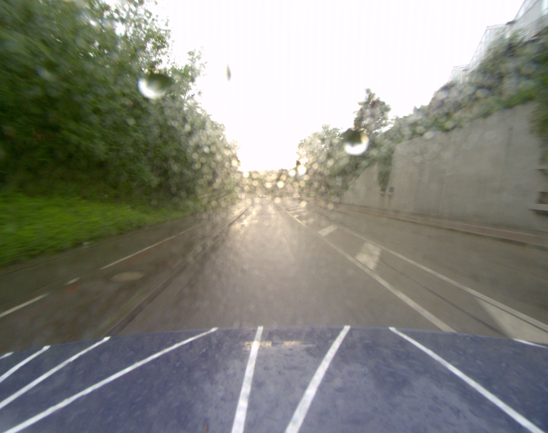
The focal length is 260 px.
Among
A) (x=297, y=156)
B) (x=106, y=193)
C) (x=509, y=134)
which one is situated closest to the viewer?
(x=509, y=134)

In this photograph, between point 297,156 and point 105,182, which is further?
point 297,156

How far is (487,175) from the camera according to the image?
11.8 meters

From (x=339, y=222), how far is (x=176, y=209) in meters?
11.2

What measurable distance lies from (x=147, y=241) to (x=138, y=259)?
2.27m

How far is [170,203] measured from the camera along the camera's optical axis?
58.6 feet

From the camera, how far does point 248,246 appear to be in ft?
27.2

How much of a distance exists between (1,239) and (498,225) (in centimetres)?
1564

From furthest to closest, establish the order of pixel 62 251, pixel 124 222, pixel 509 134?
pixel 509 134 > pixel 124 222 > pixel 62 251

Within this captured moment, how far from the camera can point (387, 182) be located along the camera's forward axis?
72.3 feet

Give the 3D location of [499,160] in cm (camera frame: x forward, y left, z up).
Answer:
(1118, -947, 241)

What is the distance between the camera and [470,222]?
12543mm

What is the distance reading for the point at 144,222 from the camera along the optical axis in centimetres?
1000

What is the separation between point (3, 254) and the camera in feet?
14.7

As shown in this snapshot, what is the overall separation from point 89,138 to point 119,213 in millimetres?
2793

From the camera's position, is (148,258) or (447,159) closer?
(148,258)

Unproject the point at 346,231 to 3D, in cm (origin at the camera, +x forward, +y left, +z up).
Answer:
(1354, -366, -76)

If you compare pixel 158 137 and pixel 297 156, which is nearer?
pixel 158 137

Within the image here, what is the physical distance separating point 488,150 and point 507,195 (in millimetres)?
2414

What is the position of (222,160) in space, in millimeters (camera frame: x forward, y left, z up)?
(30577, 6407, 6840)

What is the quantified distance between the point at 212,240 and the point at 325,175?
1555 inches

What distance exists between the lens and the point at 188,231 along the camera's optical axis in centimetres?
1066

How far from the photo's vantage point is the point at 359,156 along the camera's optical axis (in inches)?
1036
